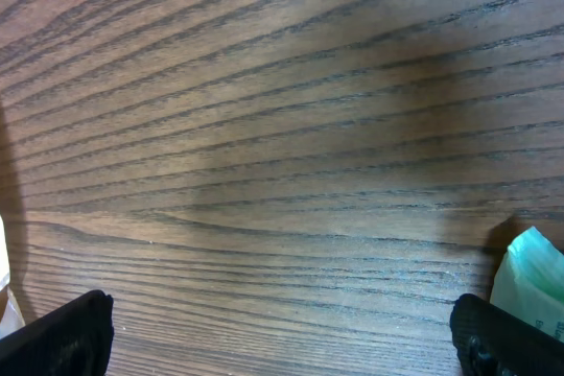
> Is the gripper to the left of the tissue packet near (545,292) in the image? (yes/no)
Yes.
